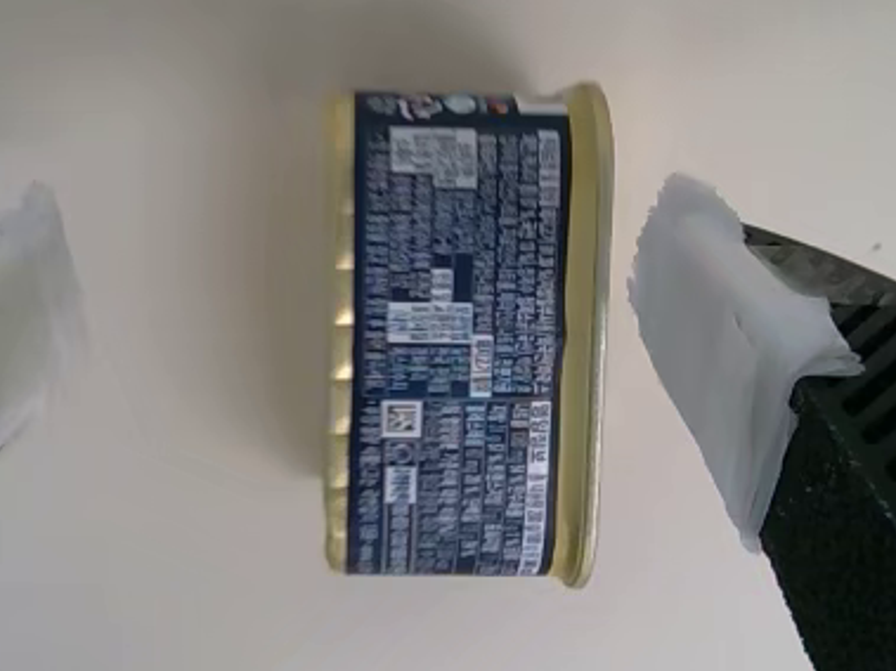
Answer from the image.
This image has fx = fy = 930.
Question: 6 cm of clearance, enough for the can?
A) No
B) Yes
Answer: B) Yes

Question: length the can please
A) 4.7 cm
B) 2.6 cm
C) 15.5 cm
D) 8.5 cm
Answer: D) 8.5 cm

